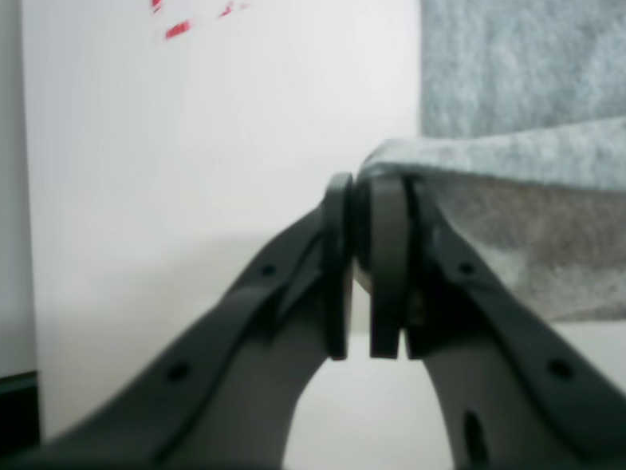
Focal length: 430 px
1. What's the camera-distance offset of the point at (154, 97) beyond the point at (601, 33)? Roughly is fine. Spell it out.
fourteen centimetres
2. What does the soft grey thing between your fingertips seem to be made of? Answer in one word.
Fabric
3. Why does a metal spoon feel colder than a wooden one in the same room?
Metal conducts heat away from your hand faster than wood does.
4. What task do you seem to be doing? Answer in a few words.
Folding or moving a cloth
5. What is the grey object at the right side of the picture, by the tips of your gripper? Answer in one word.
Cloth
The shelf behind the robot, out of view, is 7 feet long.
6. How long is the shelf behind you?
The shelf behind me is 7 feet long.
